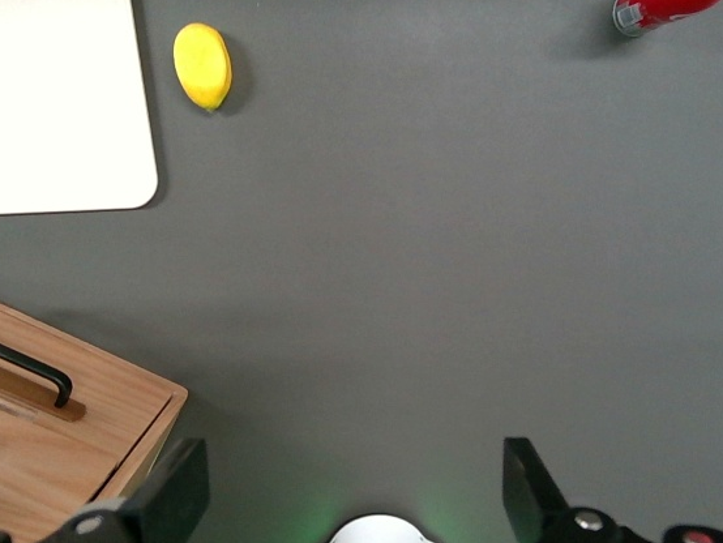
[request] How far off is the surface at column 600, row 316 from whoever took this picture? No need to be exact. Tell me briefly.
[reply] Roughly 647 mm from the viewpoint.
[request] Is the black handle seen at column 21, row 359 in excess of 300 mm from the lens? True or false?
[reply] True
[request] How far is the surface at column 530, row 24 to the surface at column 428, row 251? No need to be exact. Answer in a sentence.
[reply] My estimate is 282 mm.
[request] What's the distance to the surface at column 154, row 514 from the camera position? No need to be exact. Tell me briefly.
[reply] About 110 mm.
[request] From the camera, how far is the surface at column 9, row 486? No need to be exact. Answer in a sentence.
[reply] The camera is 421 mm from the surface at column 9, row 486.
